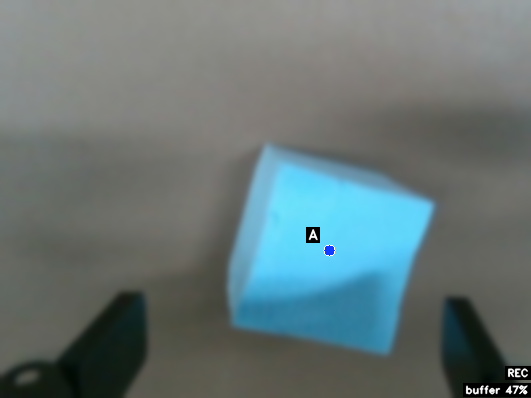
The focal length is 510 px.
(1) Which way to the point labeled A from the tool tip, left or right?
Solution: right
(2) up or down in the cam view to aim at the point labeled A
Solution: up
